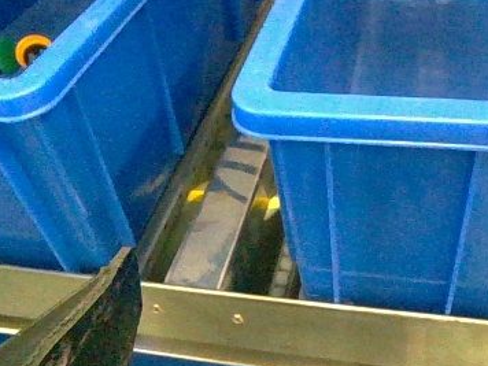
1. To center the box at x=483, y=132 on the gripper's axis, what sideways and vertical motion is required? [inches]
right 2.2, then down 1.1
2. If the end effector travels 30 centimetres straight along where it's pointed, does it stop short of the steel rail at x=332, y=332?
No.
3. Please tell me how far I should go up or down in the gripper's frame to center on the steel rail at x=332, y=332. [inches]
down 7.0
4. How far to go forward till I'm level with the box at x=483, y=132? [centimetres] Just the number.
11.5
